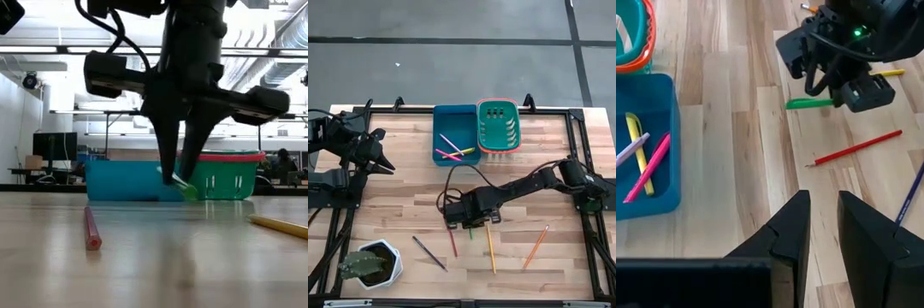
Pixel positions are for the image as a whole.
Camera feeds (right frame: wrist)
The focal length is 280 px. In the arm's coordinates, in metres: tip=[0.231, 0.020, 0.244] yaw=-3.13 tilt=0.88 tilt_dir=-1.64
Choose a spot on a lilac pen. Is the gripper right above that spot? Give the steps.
Lilac pen: at (617, 162)
Going straight down, the gripper lands at: (793, 281)
Offset right in the image ≈ -0.235 m
Offset up in the image ≈ 0.140 m
Image right, in the arm's axes = (cos(yaw), sin(yaw)) = (cos(-3.13), sin(-3.13)) = (-1.000, -0.012)
Image up, in the arm's axes = (-sin(yaw), cos(yaw)) = (0.012, -1.000)
Move = offset right × image right + offset up × image up = -0.235 × (-1.000, -0.012) + 0.140 × (0.012, -1.000) = (0.237, -0.137) m
Goal = tip + move = (0.231, 0.020) + (0.237, -0.137) = (0.468, -0.117) m
Distance to move = √(0.237² + (-0.137)²) = 0.274 m
Lined up (within 0.02 m)? 0.274 ≥ 0.02, so no
